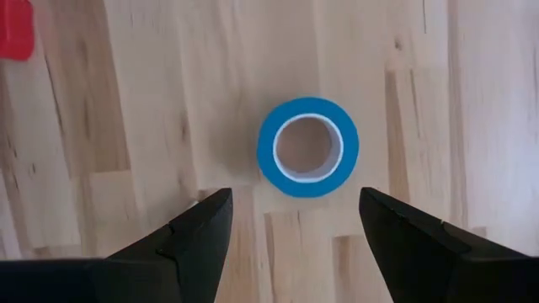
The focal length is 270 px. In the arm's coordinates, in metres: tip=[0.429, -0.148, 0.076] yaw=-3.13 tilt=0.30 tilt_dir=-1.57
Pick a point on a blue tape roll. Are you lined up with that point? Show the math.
Blue tape roll: at (309, 146)
Going straight down, the gripper lands at: (292, 176)
Error right in the image ≈ 0.014 m
Error up in the image ≈ 0.017 m
Image right, in the arm's axes = (cos(yaw), sin(yaw)) = (cos(-3.13), sin(-3.13)) = (-1.000, -0.012)
Image up, in the arm's axes = (-sin(yaw), cos(yaw)) = (0.012, -1.000)
Move = error right × image right + error up × image up = 0.014 × (-1.000, -0.012) + 0.017 × (0.012, -1.000) = (-0.014, -0.017) m
New position = tip + move = (0.429, -0.148) + (-0.014, -0.017) = (0.415, -0.165) m
Length of the move = √((-0.014)² + (-0.017)²) = 0.022 m
Lined up (within 0.02 m)? 0.022 ≥ 0.02, so no
